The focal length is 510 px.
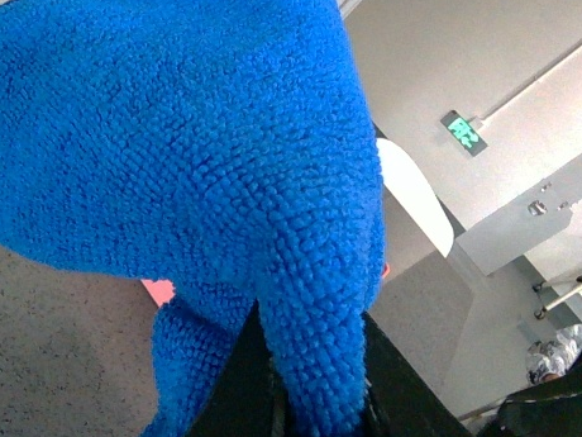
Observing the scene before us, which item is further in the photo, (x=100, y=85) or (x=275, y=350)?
(x=100, y=85)

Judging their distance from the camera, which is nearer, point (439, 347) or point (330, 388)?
point (330, 388)

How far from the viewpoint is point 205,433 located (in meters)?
0.062

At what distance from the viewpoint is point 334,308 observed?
0.073 meters

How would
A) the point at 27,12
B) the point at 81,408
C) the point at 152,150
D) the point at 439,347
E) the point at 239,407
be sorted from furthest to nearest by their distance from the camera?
the point at 439,347
the point at 81,408
the point at 27,12
the point at 152,150
the point at 239,407

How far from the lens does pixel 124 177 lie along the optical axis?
0.097m

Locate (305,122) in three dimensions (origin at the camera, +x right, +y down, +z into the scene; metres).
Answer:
(0.003, -0.017, 0.092)

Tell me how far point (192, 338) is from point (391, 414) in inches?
2.17

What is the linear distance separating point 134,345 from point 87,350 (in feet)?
0.142

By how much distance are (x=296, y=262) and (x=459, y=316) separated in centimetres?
101.9

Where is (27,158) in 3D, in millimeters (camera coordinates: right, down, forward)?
(-60, -13, 110)

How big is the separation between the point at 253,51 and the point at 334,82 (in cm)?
1.9

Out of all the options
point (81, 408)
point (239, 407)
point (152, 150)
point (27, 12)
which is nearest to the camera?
point (239, 407)

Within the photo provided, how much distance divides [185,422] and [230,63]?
2.95 inches

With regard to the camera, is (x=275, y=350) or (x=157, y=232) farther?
(x=157, y=232)

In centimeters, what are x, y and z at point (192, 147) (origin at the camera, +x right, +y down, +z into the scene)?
(-1.8, -1.3, 8.9)

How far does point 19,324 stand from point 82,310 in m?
0.053

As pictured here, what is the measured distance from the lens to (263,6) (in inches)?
5.14

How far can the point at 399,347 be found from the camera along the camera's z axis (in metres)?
0.750

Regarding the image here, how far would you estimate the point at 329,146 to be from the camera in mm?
88

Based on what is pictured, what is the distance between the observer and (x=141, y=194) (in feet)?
0.315

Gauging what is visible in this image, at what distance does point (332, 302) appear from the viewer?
0.238 feet

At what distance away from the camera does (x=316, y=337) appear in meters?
0.072
